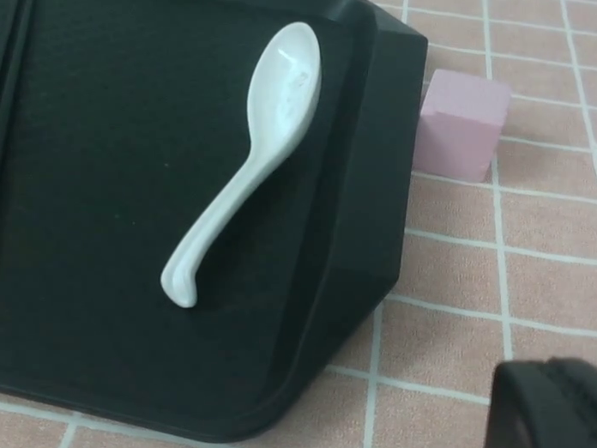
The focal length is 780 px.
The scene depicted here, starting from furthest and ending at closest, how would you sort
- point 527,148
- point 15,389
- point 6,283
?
point 527,148 → point 6,283 → point 15,389

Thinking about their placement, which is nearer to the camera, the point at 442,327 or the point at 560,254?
the point at 442,327

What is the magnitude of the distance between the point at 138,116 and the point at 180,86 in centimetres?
3.4

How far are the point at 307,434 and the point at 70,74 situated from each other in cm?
23.6

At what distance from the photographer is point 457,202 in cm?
36.4

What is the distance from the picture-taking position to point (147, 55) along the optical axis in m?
0.42

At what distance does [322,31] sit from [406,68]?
0.09m

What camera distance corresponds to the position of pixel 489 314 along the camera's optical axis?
0.32m

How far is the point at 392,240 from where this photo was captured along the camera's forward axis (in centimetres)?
29.7

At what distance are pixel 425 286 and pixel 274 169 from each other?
0.08 meters

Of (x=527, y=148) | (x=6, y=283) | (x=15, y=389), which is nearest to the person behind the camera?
(x=15, y=389)

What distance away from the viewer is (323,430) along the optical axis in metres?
0.27

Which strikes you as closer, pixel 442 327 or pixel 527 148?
pixel 442 327

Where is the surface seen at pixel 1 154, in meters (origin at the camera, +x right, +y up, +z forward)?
(-0.136, 0.032, 0.348)

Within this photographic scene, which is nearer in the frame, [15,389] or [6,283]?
[15,389]

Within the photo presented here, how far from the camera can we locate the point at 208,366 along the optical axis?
28.0cm

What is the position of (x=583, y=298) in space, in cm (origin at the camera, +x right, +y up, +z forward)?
(11.6, -3.0, 32.9)

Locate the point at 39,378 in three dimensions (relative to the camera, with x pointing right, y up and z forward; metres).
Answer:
(-0.091, -0.055, 0.268)

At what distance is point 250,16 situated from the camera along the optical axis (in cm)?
46.3

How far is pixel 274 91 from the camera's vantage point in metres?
0.38

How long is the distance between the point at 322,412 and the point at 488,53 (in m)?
0.27

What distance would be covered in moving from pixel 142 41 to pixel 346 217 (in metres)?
0.19

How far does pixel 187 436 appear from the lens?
0.819ft
